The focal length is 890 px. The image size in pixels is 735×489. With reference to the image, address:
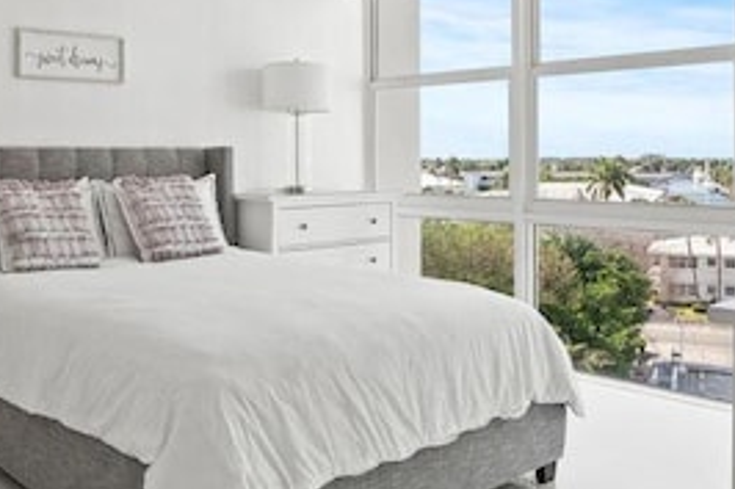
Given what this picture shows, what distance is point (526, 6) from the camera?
5030 millimetres

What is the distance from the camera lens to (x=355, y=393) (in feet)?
8.28

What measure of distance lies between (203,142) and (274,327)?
2602 millimetres

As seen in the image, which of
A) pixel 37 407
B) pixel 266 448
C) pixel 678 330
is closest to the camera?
pixel 266 448

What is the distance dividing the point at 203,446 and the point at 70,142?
2.63 metres

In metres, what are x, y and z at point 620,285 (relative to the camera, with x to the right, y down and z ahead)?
(1.26, 0.20, 4.88)

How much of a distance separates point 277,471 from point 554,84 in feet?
10.9

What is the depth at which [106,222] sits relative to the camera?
159 inches

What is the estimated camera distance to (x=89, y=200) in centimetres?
395

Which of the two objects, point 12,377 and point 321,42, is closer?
point 12,377

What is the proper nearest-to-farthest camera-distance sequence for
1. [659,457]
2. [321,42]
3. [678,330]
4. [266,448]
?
[266,448], [659,457], [678,330], [321,42]

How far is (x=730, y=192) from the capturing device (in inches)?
173

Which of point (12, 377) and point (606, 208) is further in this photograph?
point (606, 208)

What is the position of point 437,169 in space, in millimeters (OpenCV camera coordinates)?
(405, -470, 5606)

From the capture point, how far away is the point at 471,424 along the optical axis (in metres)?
2.88

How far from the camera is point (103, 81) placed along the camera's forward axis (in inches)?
174

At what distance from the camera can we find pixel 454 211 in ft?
17.9

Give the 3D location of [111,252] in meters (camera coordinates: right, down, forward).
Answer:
(-1.19, 0.04, 4.01)

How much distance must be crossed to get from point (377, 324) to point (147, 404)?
754 mm

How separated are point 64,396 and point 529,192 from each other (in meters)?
3.17

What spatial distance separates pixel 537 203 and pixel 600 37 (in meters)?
0.93

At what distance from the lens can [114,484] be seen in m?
2.39

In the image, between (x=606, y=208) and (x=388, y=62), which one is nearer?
(x=606, y=208)
